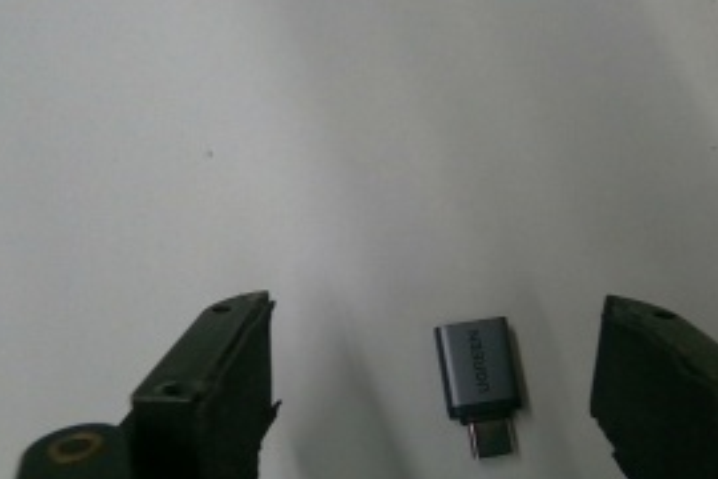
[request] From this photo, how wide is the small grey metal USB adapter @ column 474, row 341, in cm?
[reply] 1.4 centimeters.
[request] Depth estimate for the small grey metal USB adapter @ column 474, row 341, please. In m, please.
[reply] 0.114 meters.
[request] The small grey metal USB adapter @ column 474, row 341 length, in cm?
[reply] 2.7 centimeters.
